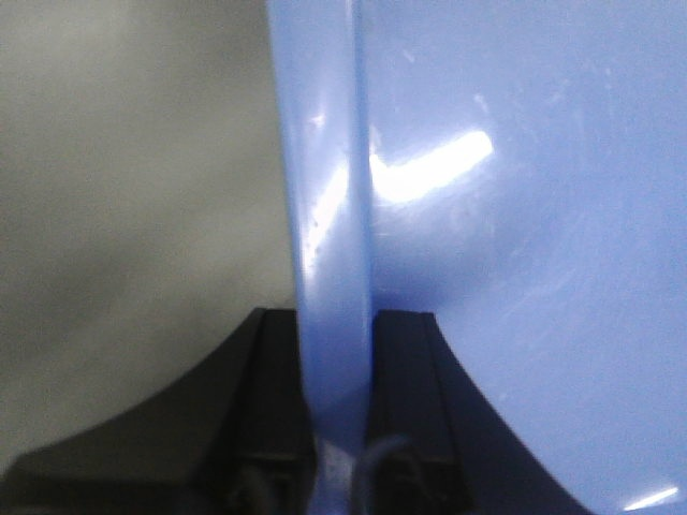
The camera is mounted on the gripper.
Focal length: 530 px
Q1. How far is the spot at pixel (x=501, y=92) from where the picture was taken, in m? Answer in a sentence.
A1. The z-distance from the camera to the spot at pixel (x=501, y=92) is 0.126 meters.

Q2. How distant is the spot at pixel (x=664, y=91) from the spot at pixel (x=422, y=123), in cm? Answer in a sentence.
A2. The distance of the spot at pixel (x=422, y=123) from the spot at pixel (x=664, y=91) is about 6.2 centimeters.

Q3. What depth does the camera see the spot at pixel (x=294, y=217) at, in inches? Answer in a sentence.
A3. The distance between the lens and the spot at pixel (x=294, y=217) is 3.4 inches.

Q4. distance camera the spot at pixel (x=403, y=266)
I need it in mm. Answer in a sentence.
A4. The camera is separated from the spot at pixel (x=403, y=266) by 135 millimeters.

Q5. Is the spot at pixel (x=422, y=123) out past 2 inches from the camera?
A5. Yes

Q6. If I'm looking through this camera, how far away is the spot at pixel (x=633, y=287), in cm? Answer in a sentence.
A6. Relative to the camera, the spot at pixel (x=633, y=287) sits at a depth of 14.4 centimeters.

